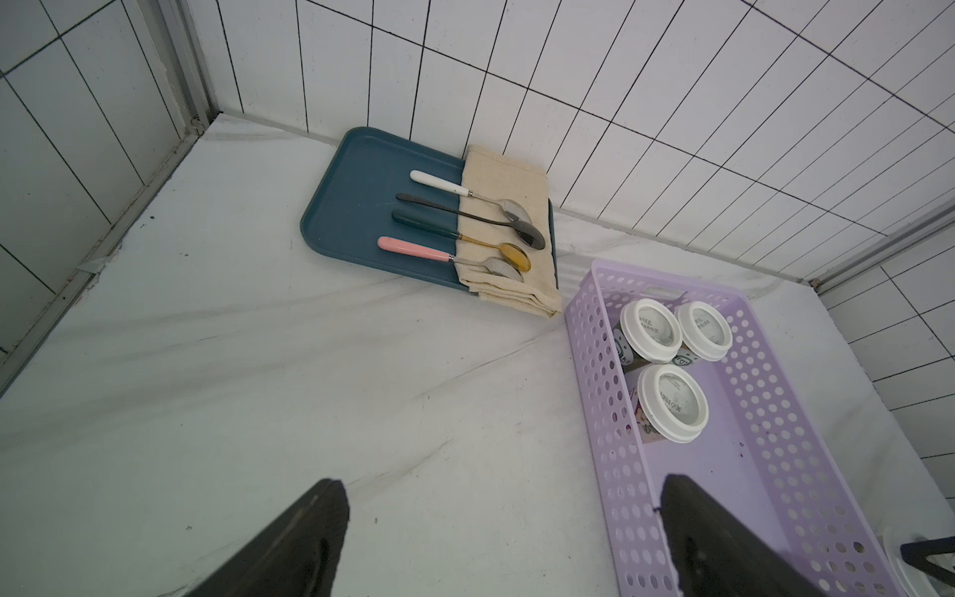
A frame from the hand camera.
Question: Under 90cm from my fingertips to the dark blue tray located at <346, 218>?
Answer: yep

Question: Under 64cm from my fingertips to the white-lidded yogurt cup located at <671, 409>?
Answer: yep

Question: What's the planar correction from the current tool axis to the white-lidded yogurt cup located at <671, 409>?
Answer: right by 18.0cm, then down by 15.5cm

